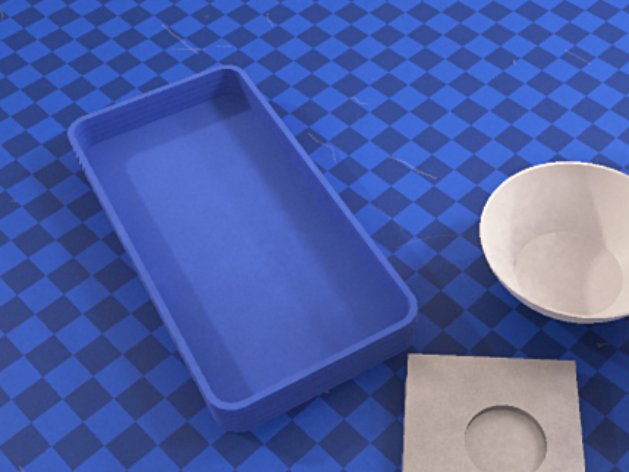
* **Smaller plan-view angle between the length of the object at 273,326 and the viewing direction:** 23°
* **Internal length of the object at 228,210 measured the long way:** 17.2 cm
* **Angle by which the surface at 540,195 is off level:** 57°
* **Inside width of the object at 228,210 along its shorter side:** 8.4 cm
